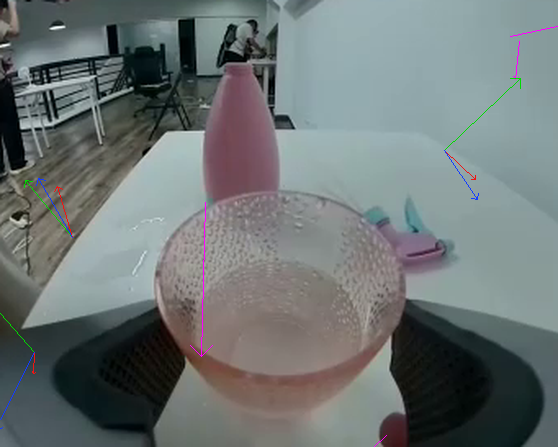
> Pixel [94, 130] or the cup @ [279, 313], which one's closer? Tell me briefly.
The cup @ [279, 313], by the look of it.
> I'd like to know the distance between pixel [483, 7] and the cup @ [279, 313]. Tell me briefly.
Roughly 66 centimetres.
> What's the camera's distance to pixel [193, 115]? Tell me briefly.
About 349 centimetres.
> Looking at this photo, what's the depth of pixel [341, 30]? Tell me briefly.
Close to 111 centimetres.
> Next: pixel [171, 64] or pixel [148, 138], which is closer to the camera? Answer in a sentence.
That's pixel [148, 138].
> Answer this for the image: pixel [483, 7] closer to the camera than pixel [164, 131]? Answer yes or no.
yes
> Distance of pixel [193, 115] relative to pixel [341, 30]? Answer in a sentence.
I'd say 296 centimetres.
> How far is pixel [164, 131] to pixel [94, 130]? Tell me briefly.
approx 119 centimetres
